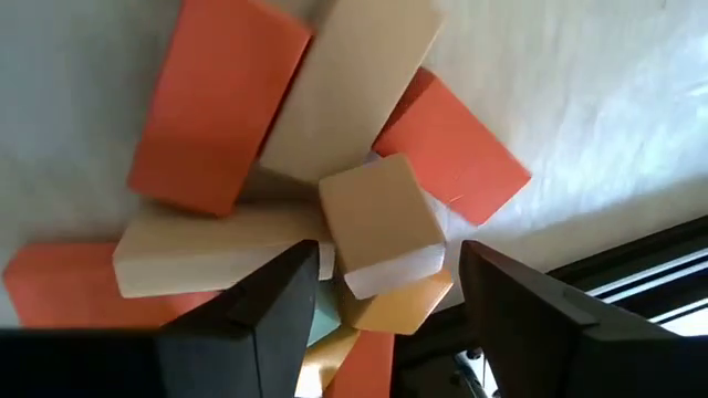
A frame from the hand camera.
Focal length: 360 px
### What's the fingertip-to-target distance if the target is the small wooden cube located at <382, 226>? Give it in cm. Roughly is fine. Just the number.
2

